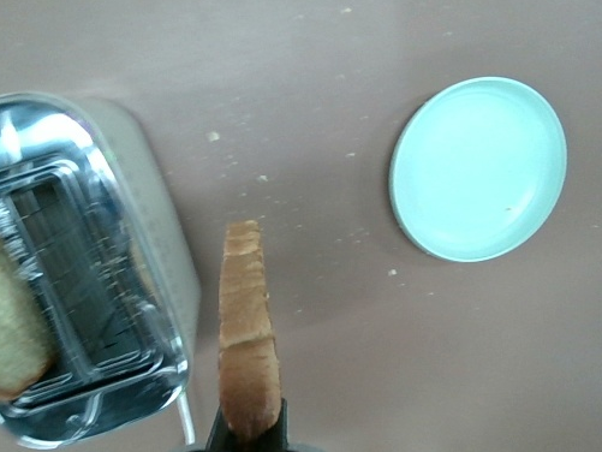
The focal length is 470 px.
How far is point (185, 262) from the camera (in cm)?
45.2
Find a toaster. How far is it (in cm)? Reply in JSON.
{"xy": [57, 173], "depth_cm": 29.5}
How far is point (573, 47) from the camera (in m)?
0.498
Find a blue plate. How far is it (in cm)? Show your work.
Location: (478, 159)
Opposite edges: (478, 78), (478, 260)
Size in the image = 260 − 78 = 182 px
Physical size ≈ 19.8 cm
Distance = focal length × physical size / size in the image = 470 × 19.8 / 182 = 51.1 cm
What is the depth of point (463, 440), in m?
0.626
